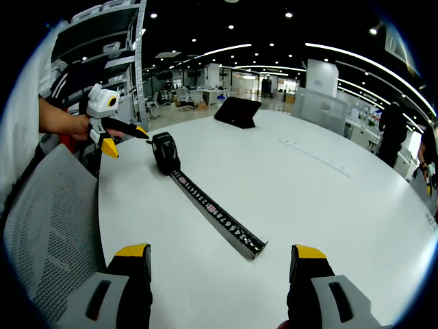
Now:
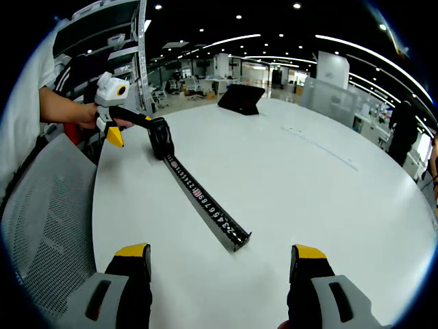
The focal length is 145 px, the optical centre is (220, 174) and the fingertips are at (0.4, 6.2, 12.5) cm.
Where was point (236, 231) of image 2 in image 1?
[253, 242]
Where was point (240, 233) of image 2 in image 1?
[257, 243]
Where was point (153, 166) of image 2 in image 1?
[160, 182]
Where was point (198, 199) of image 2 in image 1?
[213, 214]
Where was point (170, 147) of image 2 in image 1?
[177, 163]
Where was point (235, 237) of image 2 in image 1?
[253, 247]
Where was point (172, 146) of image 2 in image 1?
[178, 161]
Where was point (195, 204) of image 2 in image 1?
[210, 219]
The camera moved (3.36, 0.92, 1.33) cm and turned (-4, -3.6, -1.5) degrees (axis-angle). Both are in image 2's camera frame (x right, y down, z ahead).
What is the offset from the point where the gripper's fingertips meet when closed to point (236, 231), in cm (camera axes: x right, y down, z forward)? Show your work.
In image 1: (253, 242)
Lens distortion: too large to triangulate
Depth ~ 16.3 cm
Right of the camera ~ 1.9 cm
Down from the camera ~ 6.9 cm
Offset = (right, down, depth) - fingertips = (1.9, 6.9, 16.3) - (0.4, 6.2, 12.5) = (1.5, 0.7, 3.8) cm
Between the fingers? no
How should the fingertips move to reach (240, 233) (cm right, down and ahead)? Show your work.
In image 1: (257, 243)
Lens distortion: too large to triangulate
Depth ~ 16.1 cm
Right of the camera ~ 2.4 cm
Down from the camera ~ 7.0 cm
Offset = (right, down, depth) - fingertips = (2.4, 7.0, 16.1) - (0.4, 6.2, 12.5) = (2.0, 0.8, 3.6) cm
Between the fingers? no
